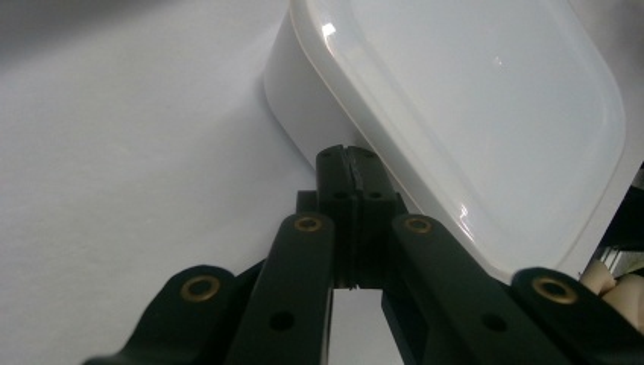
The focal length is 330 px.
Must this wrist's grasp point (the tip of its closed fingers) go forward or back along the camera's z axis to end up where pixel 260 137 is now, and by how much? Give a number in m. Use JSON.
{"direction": "forward", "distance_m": 0.032}

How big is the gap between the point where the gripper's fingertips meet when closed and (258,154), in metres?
0.044

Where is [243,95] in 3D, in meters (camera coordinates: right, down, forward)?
(-0.034, -0.037, 0.141)

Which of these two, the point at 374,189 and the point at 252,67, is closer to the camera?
the point at 374,189

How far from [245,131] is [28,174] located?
0.241ft

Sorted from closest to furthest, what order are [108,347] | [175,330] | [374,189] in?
[175,330], [374,189], [108,347]

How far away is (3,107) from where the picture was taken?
10.8cm

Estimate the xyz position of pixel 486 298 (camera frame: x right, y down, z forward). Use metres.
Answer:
(0.028, 0.020, 0.056)

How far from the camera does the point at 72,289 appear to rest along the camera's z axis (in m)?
0.106

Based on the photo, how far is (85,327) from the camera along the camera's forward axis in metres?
0.106

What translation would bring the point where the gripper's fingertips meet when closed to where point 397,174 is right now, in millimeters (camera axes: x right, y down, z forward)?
(20, 2, 1)

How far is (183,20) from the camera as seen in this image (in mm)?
136

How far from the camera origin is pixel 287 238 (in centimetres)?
7.3

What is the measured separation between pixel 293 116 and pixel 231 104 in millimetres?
30

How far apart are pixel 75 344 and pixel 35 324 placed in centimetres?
1.3

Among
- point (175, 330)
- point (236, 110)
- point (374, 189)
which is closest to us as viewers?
point (175, 330)

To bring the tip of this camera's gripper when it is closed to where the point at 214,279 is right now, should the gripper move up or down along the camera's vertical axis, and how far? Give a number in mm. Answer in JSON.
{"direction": "down", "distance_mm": 23}

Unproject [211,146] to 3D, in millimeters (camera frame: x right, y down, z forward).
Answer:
(-44, -14, 132)

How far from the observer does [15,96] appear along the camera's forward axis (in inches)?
4.31

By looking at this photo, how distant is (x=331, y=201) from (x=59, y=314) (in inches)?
3.76

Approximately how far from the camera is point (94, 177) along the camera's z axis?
0.114 meters

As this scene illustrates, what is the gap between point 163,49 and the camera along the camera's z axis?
131mm

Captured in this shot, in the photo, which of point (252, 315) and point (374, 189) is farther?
point (374, 189)

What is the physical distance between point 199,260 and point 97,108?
0.066 metres

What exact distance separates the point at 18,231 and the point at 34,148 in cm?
2.7

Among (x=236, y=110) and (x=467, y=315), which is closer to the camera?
(x=467, y=315)

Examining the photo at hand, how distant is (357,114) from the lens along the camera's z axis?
0.337 feet
